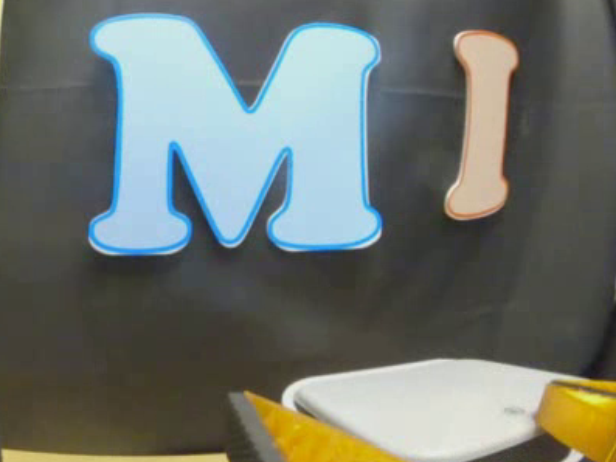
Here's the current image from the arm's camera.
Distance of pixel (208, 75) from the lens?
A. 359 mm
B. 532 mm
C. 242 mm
B. 532 mm
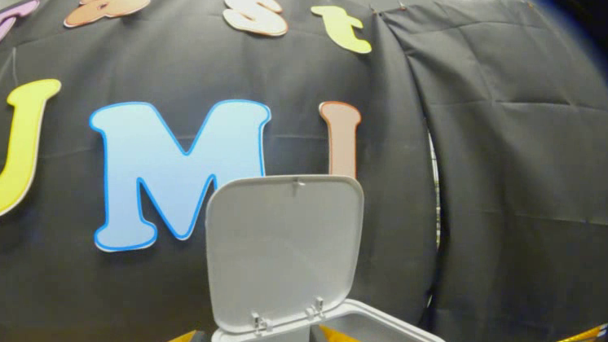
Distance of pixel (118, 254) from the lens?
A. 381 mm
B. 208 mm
A. 381 mm
